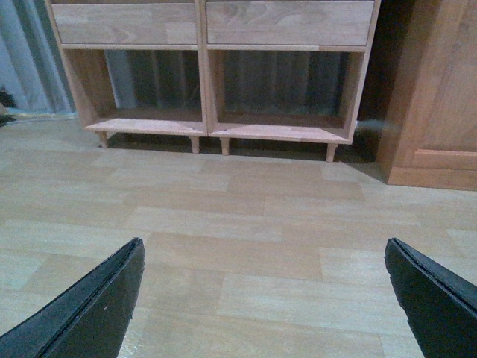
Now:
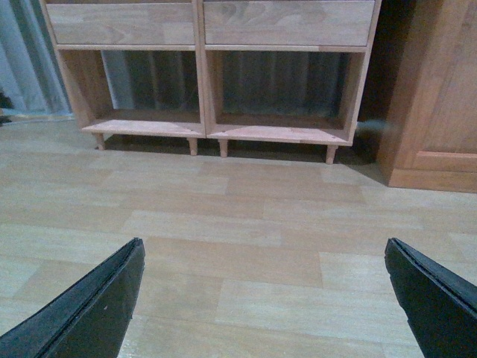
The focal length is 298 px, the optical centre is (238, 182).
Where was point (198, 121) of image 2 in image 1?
[200, 119]
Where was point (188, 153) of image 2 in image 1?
[190, 151]
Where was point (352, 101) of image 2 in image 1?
[352, 100]
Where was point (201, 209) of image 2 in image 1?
[203, 206]
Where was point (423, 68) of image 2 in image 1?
[422, 68]
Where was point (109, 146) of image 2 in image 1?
[112, 144]
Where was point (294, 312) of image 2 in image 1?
[294, 304]
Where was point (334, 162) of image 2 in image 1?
[334, 160]
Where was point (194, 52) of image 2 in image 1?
[196, 52]
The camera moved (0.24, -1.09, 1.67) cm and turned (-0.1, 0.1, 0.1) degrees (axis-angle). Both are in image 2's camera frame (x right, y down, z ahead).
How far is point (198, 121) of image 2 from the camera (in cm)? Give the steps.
Same point in image 1: (200, 119)
Lens distortion: small
With the camera's turn undone = (200, 119) rotated by (0.1, -0.1, -0.1) degrees = (199, 119)
Shift in y = 119 - 121 = -2 px, too small to triangulate
Depth by eye ≈ 141.4 cm
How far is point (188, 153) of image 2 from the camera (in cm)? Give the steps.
Same point in image 1: (190, 151)
Lens distortion: small
With the camera's turn undone = (190, 151) rotated by (0.1, -0.1, -0.1) degrees = (189, 151)
Shift in y = 151 - 153 = -2 px, too small to triangulate
Depth by eye ≈ 131.8 cm
